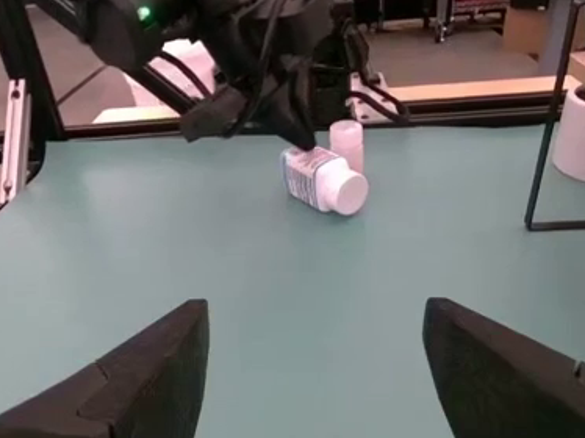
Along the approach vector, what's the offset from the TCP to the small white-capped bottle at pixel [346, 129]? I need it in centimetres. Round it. about 40 centimetres
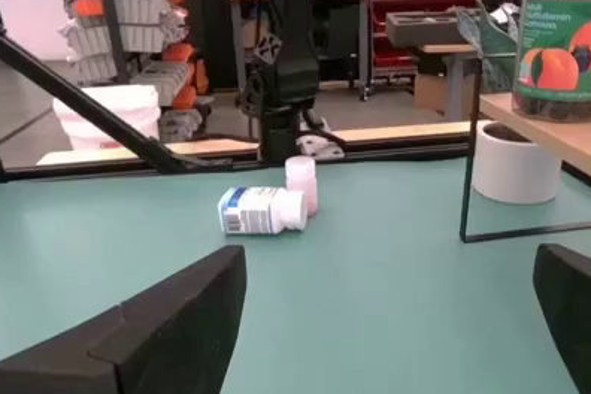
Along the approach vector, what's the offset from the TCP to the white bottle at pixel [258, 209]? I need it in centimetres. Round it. about 34 centimetres
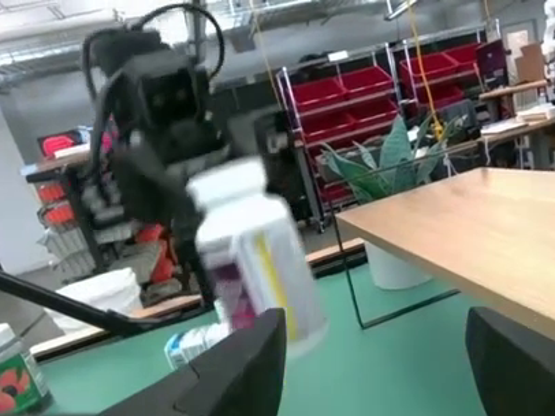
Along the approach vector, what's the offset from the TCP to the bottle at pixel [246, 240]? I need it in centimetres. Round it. about 16 centimetres
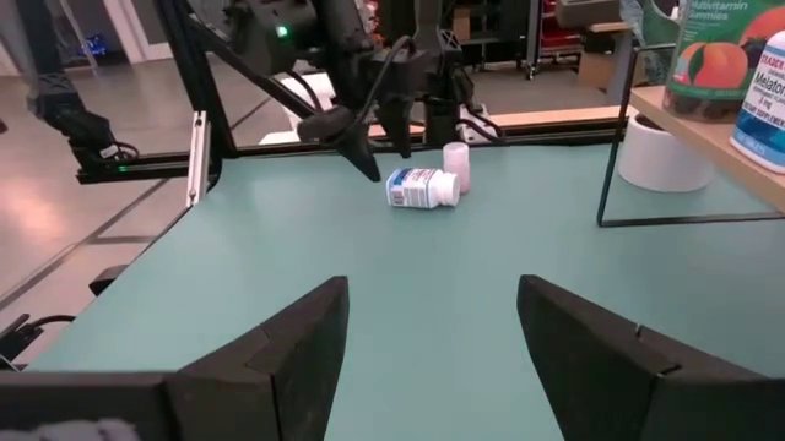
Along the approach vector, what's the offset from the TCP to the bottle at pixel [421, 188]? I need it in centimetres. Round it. about 36 centimetres
